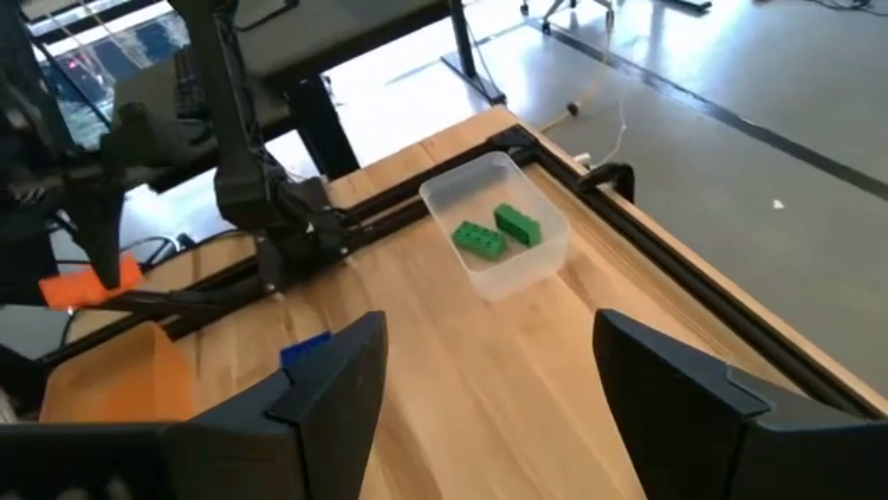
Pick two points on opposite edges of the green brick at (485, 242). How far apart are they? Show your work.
Real size ~ 6.9 cm
Edges: (456, 230), (503, 250)
Size in pixels = sqrt((503 - 456)**2 + (250 - 230)**2) = 51 px
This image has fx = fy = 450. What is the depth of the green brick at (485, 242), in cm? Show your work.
Depth = focal length * real size / size in pixels = 450 * 6.9 / 51 = 60.9 cm
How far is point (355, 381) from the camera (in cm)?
8.2
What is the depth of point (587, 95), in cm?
241.5
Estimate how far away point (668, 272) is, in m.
0.504
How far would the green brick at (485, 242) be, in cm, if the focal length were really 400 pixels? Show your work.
Depth = focal length * real size / size in pixels = 400 * 6.9 / 51 = 54.1 cm
